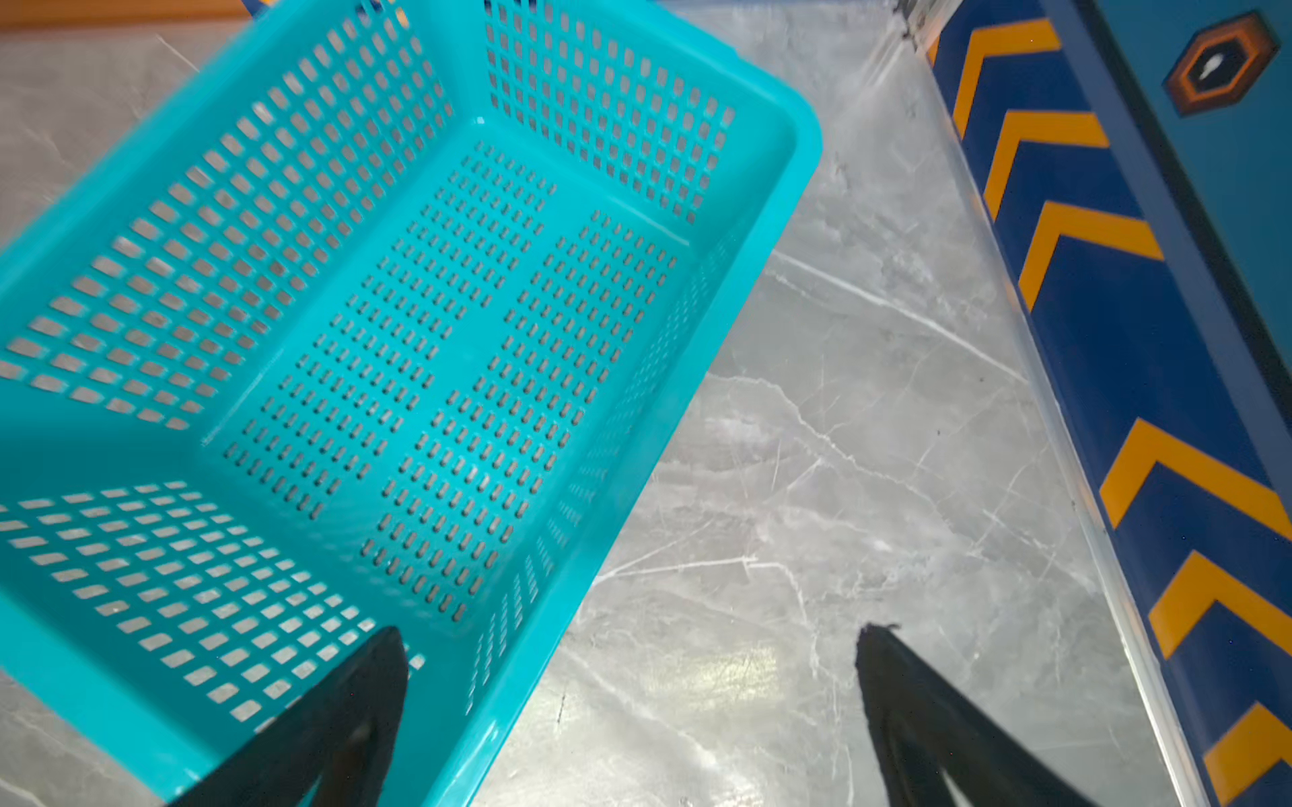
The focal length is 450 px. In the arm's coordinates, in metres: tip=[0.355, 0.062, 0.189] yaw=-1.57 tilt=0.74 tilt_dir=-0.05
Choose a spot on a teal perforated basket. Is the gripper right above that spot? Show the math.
Teal perforated basket: pixel (791, 161)
Where the gripper would land: (613, 570)
Error right in the picture ≈ 0.082 m
Error up in the picture ≈ 0.181 m
Picture right, in the arm's axes = (cos(yaw), sin(yaw)) = (cos(-1.57), sin(-1.57)) = (0.001, -1.000)
Picture up, in the arm's axes = (-sin(yaw), cos(yaw)) = (1.000, 0.001)
Move = error right * picture right + error up * picture up = 0.082 * (0.001, -1.000) + 0.181 * (1.000, 0.001) = (0.181, -0.082) m
Target = tip + move = (0.355, 0.062) + (0.181, -0.082) = (0.536, -0.020) m
Length of the move = sqrt(0.181^2 + (-0.082)^2) = 0.199 m
Lined up (within 0.02 m)? 0.199 >= 0.02, so no
